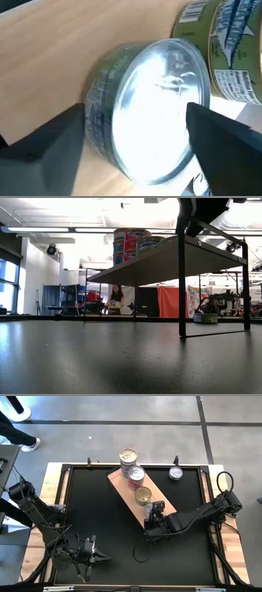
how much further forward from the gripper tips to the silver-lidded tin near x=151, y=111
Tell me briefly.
Approximately 0.4 inches.
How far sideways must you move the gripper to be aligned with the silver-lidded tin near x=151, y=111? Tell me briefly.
For the silver-lidded tin near x=151, y=111: 0.3 inches to the right.
